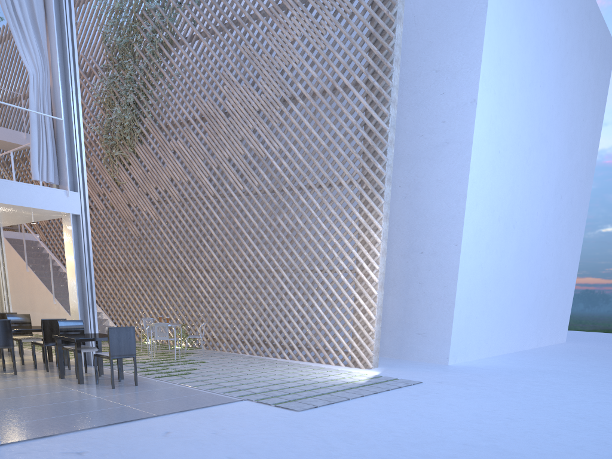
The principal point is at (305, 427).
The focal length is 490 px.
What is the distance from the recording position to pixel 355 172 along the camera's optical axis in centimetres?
446

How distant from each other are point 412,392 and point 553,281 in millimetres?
5388

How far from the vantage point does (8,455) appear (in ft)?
6.60

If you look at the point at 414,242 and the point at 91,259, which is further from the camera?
the point at 414,242

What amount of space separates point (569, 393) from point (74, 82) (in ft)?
14.8

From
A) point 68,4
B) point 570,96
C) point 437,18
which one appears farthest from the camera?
point 570,96

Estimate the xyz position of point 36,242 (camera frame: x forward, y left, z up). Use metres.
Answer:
(7.20, 3.94, 2.71)

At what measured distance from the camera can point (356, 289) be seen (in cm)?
468

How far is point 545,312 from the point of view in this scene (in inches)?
300

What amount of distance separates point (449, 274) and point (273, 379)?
2.38m

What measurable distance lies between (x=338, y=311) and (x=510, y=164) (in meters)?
2.75

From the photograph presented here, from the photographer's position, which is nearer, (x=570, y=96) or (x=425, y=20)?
(x=425, y=20)

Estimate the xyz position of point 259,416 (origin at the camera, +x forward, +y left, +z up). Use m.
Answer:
(2.78, 0.26, 0.06)

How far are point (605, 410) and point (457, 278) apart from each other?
230 cm

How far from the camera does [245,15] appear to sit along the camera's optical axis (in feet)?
15.4

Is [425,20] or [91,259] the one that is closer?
[91,259]

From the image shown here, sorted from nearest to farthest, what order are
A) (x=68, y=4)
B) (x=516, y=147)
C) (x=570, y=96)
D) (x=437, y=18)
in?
1. (x=68, y=4)
2. (x=437, y=18)
3. (x=516, y=147)
4. (x=570, y=96)

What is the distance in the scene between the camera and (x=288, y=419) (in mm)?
2746

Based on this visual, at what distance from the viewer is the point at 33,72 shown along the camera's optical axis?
365 cm

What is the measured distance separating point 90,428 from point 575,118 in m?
7.92

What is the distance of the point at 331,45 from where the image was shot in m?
4.34

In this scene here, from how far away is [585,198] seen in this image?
26.6ft

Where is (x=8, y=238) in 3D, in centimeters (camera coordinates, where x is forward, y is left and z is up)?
(689, 416, 264)
